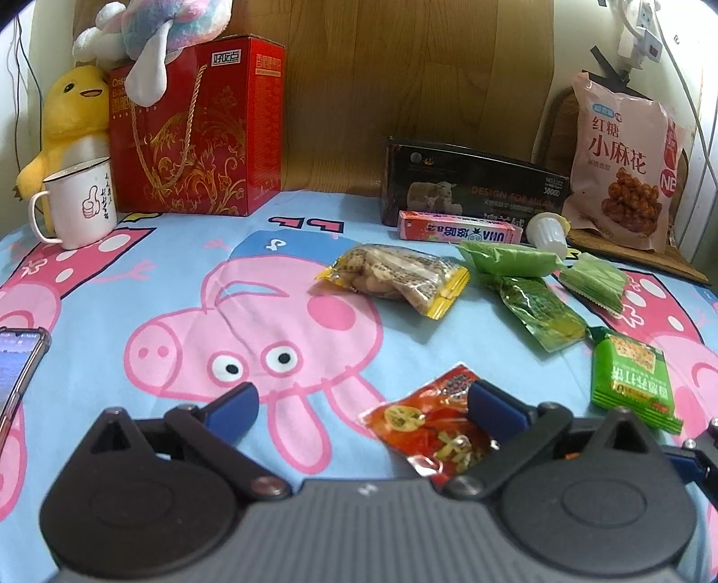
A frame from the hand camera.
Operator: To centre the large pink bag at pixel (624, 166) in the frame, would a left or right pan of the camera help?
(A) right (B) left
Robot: (A) right
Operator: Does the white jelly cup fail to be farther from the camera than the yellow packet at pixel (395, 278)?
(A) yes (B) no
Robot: (B) no
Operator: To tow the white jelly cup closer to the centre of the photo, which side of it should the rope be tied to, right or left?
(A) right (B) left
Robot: (B) left
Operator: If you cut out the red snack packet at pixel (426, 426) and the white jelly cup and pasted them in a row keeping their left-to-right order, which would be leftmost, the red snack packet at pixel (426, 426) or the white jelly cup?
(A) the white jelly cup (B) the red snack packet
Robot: (B) the red snack packet
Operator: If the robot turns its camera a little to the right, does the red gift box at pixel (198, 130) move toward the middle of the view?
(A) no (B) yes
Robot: (A) no
